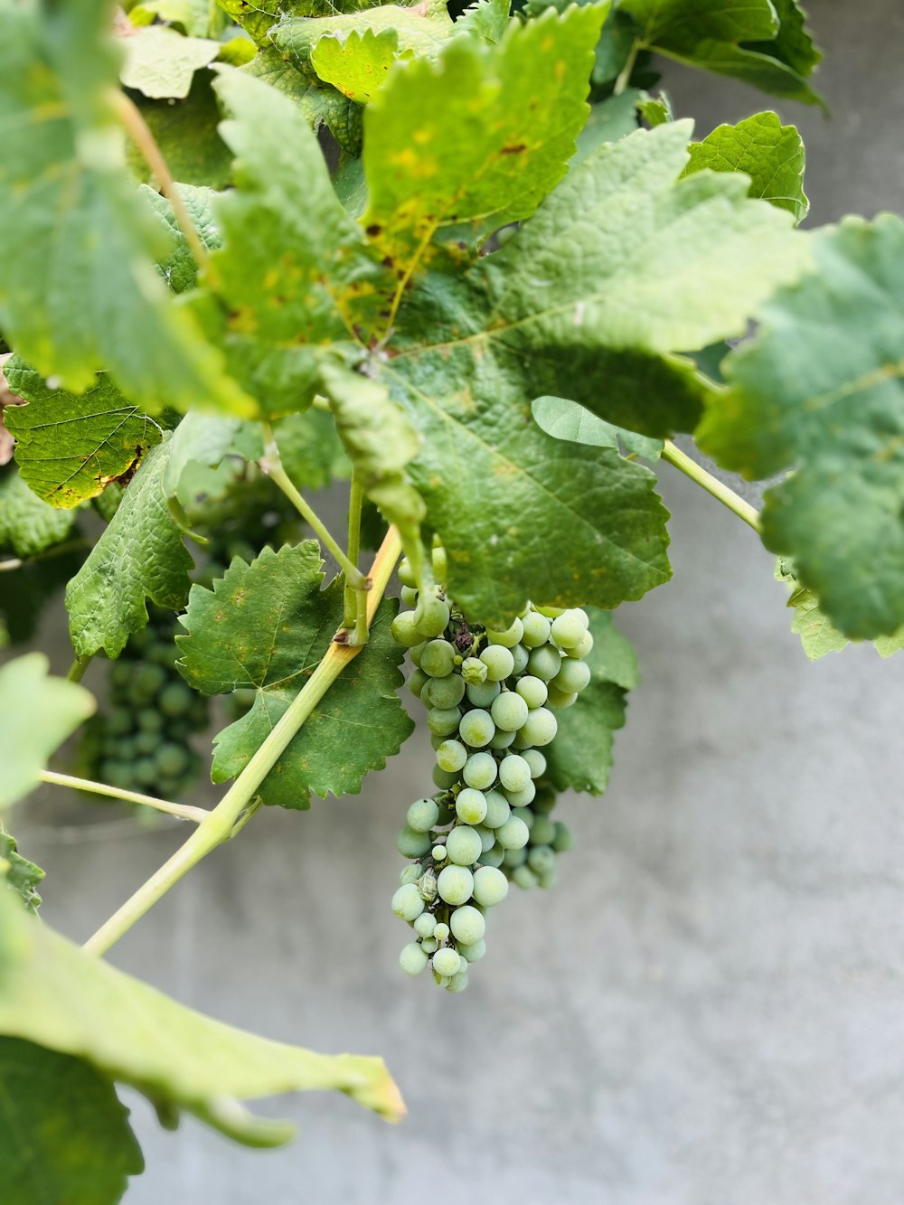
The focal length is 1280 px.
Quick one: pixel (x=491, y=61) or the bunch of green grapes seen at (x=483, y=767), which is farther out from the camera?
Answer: the bunch of green grapes seen at (x=483, y=767)
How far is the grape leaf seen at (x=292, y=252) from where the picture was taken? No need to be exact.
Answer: approx. 37 centimetres
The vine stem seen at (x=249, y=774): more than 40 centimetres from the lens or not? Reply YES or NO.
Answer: YES
